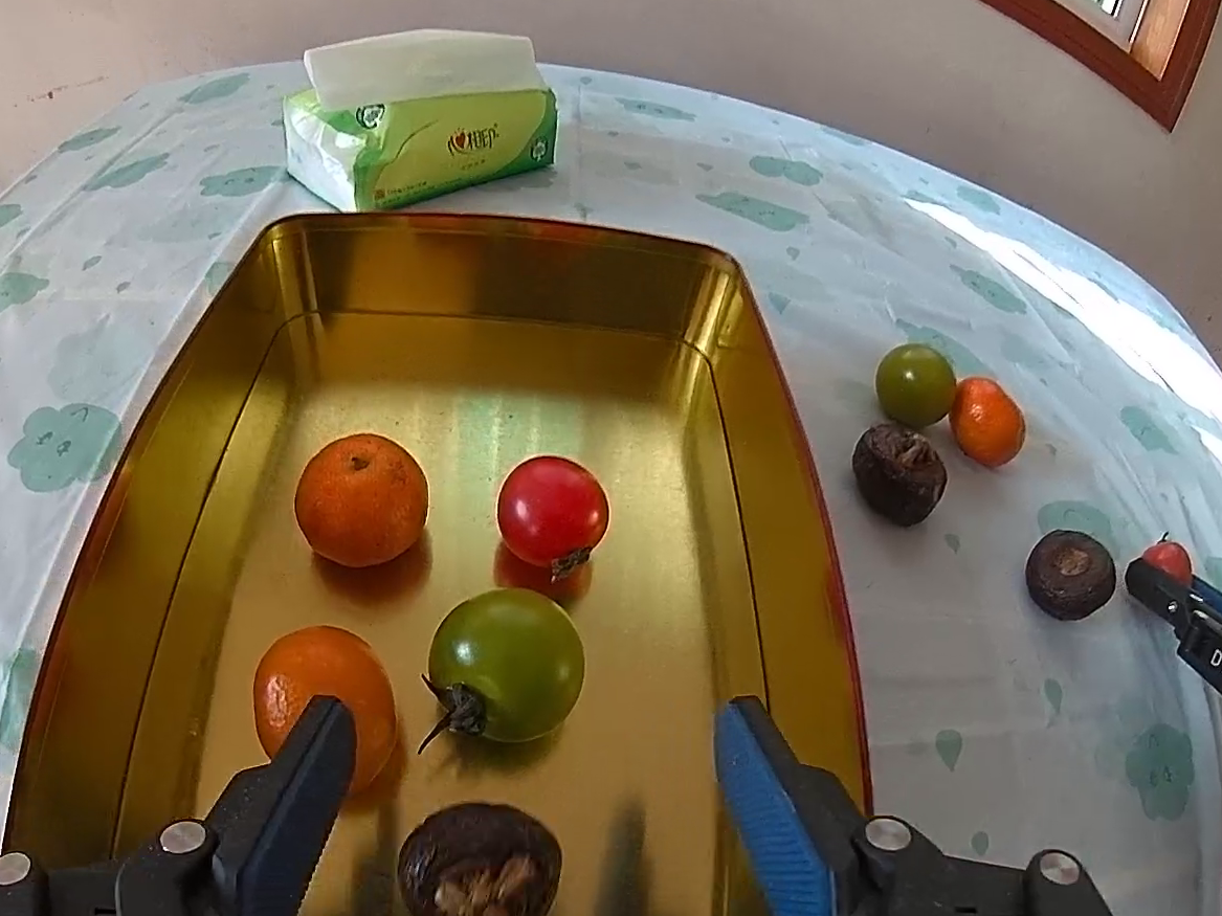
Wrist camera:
**Suppose the image is cut in two down the middle and only the left piece is saved. Is the green tissue pack in the saved piece?**
Yes.

**Suppose the image is cut down the middle and the two halves trade places. Would the dark brown fruit at (1072, 571) then sit in the right-hand half?**
No.

**If y increases upward from the bottom of the image, is the y of the green tissue pack minus the y of the green tomato at (508, 666) positive or negative?**
Positive.

**Suppose I rotate this shot 90° counterclockwise to make it portrait. Will the green tomato at (508, 666) sit higher or lower in the frame than the dark brown fruit at (1072, 571)?**
Lower.

**With scissors working down from the picture's top, which of the green tissue pack or the green tomato at (508, 666) do they reach first?**
The green tissue pack.

**Treating the picture as a map oriented with south at the top, which is further south: the dark brown fruit at (1072, 571) or the dark wrinkled fruit at (479, 873)?**
The dark brown fruit.

